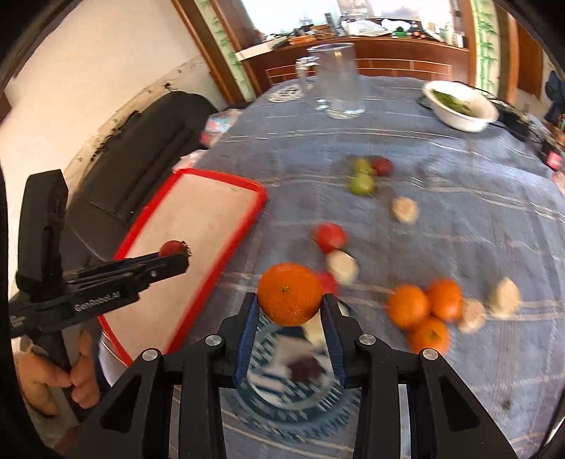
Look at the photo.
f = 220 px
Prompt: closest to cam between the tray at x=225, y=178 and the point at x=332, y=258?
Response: The point at x=332, y=258

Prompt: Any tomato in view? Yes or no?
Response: Yes

